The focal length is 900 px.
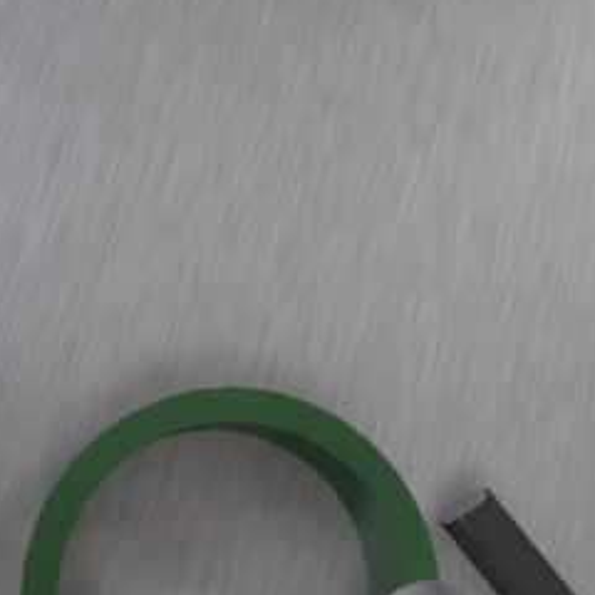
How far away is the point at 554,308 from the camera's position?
0.248 meters

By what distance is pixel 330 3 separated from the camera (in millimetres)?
250

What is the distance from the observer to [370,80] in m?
0.248

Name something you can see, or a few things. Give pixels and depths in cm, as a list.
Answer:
- battery (531, 588): 21.4 cm

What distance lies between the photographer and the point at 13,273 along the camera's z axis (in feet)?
0.691
